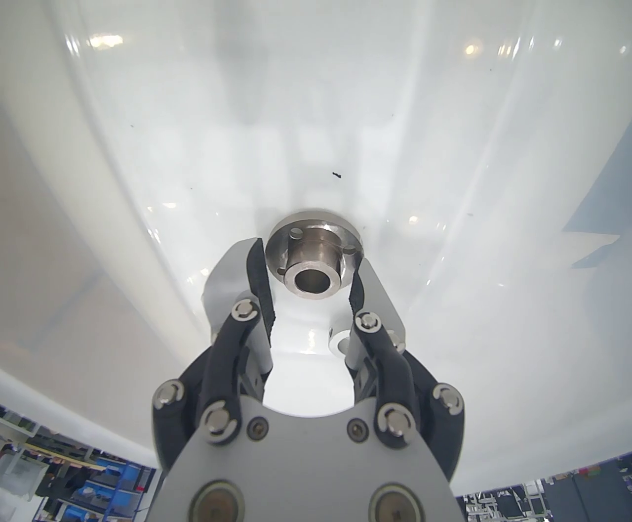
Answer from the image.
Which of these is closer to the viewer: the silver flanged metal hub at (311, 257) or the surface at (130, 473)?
The silver flanged metal hub at (311, 257)
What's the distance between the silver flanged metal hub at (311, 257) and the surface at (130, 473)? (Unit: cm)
589.6 cm
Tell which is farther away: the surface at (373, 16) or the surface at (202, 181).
The surface at (202, 181)
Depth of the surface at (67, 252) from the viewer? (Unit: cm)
14.2 cm
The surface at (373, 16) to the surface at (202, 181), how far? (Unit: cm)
9.7 cm
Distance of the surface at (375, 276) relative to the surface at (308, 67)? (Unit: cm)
9.1 cm
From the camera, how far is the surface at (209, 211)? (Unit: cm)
13.0 cm
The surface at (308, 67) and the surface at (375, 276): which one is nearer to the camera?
The surface at (308, 67)
